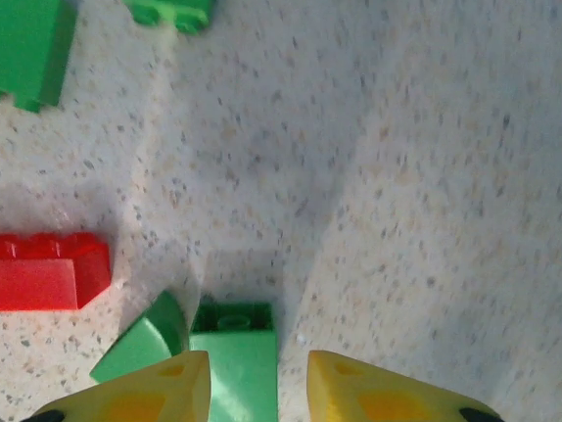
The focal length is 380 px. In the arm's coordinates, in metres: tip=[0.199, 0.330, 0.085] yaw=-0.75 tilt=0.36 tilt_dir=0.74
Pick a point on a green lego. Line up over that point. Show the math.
Green lego: pixel (235, 347)
Spot straight below the gripper: (252, 290)
Gap right in the image ≈ -0.007 m
Gap up in the image ≈ -0.012 m
Image right, in the arm's axes = (cos(yaw), sin(yaw)) = (cos(-0.75), sin(-0.75)) = (0.732, -0.682)
Image up, in the arm's axes = (-sin(yaw), cos(yaw)) = (0.682, 0.732)
Move = gap right * image right + gap up * image up = -0.007 * (0.732, -0.682) + (-0.012) * (0.682, 0.732) = (-0.013, -0.004) m
Target = tip + move = (0.199, 0.330) + (-0.013, -0.004) = (0.186, 0.326) m
Length of the move = sqrt((-0.013)^2 + (-0.004)^2) = 0.014 m
Lined up before moving (within 0.02 m)? 0.014 < 0.02, so yes
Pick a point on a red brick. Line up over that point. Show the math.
Red brick: pixel (22, 273)
Spot straight below the gripper: (252, 290)
Gap right in the image ≈ -0.080 m
Gap up in the image ≈ 0.016 m
Image right, in the arm's axes = (cos(yaw), sin(yaw)) = (cos(-0.75), sin(-0.75)) = (0.732, -0.682)
Image up, in the arm's axes = (-sin(yaw), cos(yaw)) = (0.682, 0.732)
Move = gap right * image right + gap up * image up = -0.080 * (0.732, -0.682) + 0.016 * (0.682, 0.732) = (-0.048, 0.066) m
Target = tip + move = (0.199, 0.330) + (-0.048, 0.066) = (0.151, 0.396) m
Length of the move = sqrt((-0.048)^2 + 0.066^2) = 0.082 m
Lined up before moving (within 0.02 m)? 0.082 >= 0.02, so no
